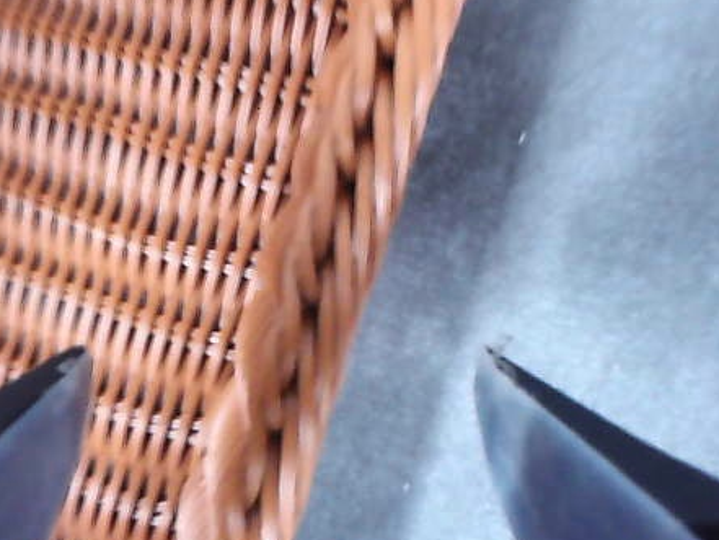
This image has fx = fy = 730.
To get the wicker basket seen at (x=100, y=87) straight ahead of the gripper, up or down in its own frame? up
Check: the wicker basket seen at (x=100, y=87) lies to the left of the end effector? Yes
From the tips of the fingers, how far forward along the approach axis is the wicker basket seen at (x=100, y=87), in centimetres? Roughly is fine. 9
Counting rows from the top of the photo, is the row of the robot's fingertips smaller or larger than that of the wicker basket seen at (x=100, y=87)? Larger
